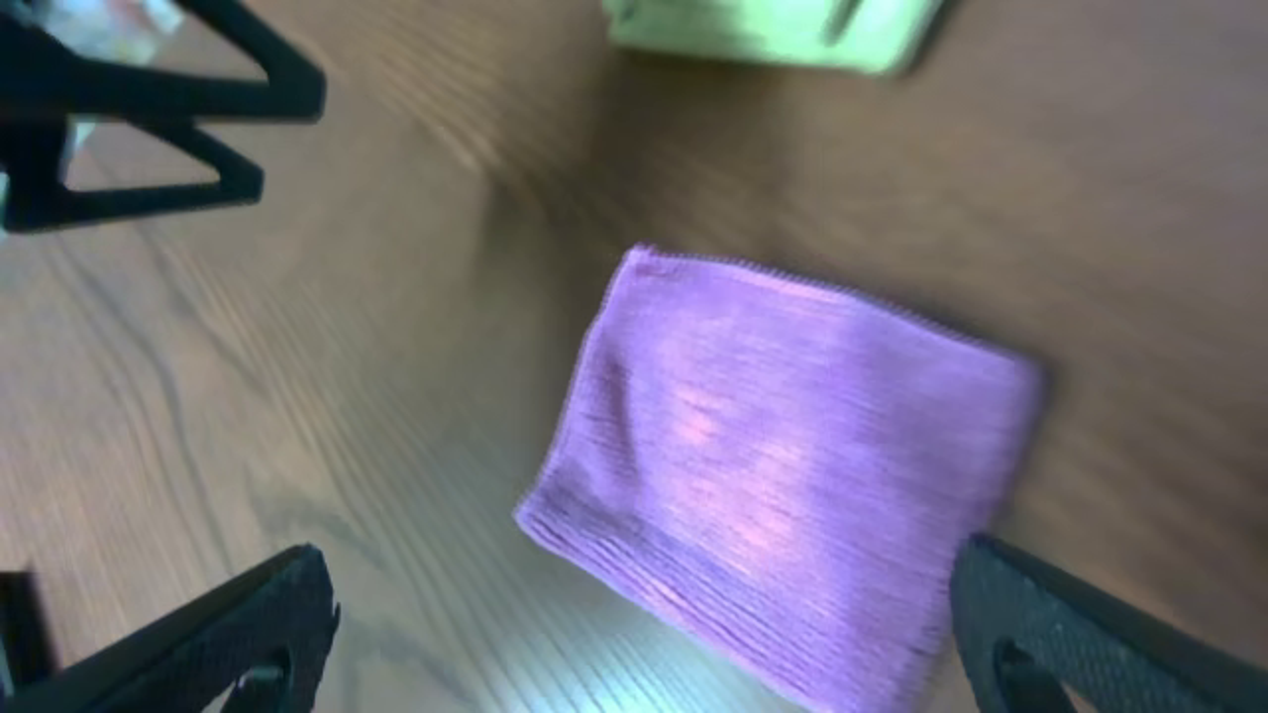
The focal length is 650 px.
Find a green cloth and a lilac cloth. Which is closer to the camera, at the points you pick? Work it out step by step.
Green cloth: at (860, 36), depth ≈ 27.1 cm
Lilac cloth: at (789, 436), depth ≈ 20.8 cm
Depths: 20.8 < 27.1
Closer: lilac cloth
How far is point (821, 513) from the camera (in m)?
0.200
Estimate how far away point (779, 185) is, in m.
0.289
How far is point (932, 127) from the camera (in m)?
0.269
